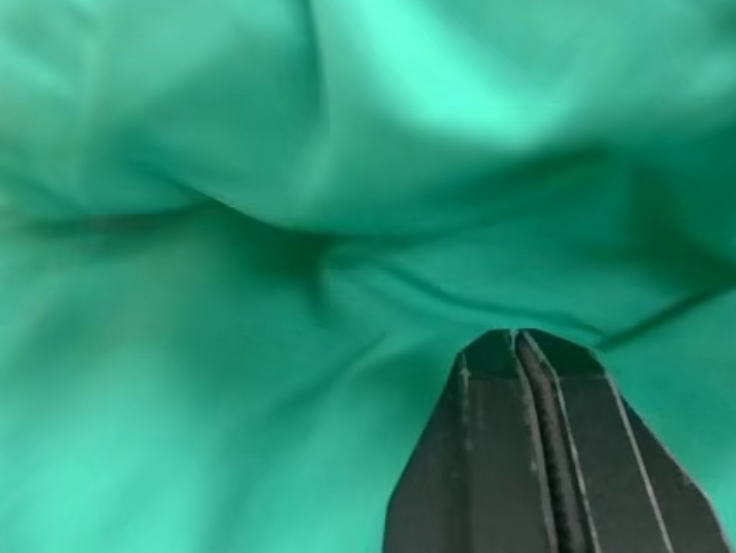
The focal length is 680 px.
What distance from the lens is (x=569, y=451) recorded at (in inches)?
2.51

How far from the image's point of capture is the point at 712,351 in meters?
0.122

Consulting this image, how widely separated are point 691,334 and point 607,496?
3.02 inches

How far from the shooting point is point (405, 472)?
65 millimetres

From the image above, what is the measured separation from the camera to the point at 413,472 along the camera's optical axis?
64mm

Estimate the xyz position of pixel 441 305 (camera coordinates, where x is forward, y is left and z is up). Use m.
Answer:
(0.127, -0.014, -0.005)

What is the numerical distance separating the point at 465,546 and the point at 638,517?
0.016 metres

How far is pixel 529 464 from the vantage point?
0.062 meters

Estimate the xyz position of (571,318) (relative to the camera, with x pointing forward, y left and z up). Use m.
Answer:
(0.125, -0.038, -0.008)

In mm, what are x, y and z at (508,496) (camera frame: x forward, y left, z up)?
(59, -13, -20)

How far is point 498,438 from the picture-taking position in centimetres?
6.5

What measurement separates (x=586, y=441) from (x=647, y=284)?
70 mm

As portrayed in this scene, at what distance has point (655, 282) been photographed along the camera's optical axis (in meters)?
0.124

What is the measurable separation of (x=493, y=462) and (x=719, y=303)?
0.277ft

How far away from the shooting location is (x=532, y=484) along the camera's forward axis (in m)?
0.060

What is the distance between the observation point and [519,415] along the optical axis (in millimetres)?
67
